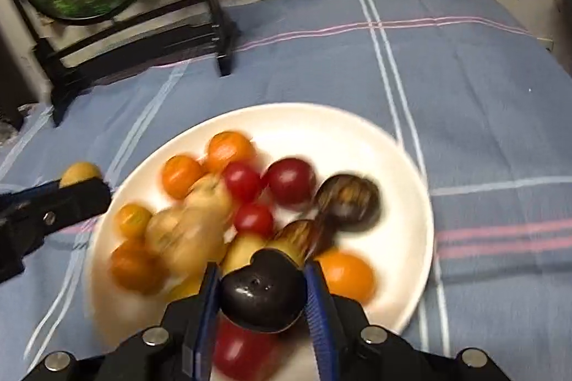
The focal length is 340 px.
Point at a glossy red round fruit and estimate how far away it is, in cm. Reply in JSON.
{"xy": [255, 217], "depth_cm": 23.0}
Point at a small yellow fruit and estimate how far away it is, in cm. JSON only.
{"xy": [81, 170], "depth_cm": 15.3}
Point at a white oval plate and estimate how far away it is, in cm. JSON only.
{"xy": [331, 138], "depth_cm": 27.8}
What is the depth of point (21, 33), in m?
1.185
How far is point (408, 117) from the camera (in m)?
0.285
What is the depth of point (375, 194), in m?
0.220
